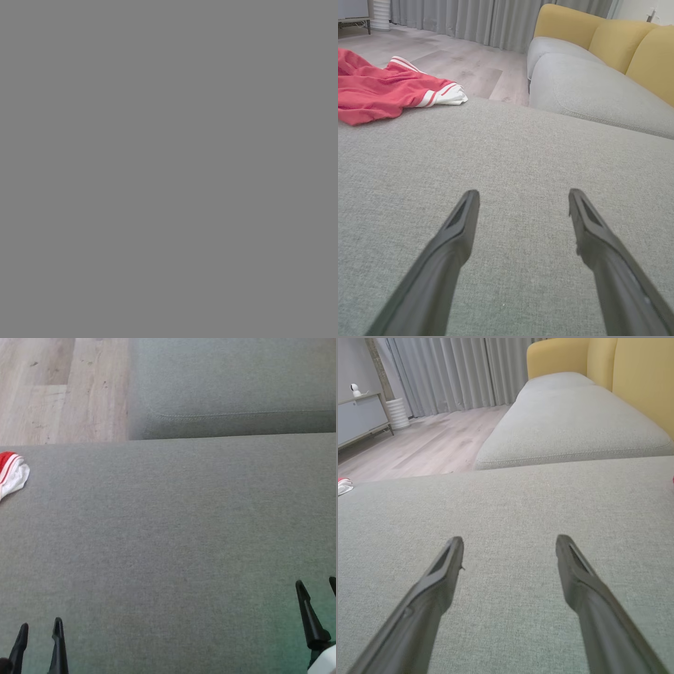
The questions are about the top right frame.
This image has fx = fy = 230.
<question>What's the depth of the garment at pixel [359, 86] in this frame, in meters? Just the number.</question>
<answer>0.324</answer>
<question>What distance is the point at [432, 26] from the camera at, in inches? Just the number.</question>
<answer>135.7</answer>
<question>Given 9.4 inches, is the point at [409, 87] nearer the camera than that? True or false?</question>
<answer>False.</answer>
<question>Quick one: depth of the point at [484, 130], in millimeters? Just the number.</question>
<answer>324</answer>
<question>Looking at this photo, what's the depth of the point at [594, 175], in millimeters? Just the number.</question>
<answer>274</answer>
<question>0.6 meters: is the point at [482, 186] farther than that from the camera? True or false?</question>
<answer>False.</answer>
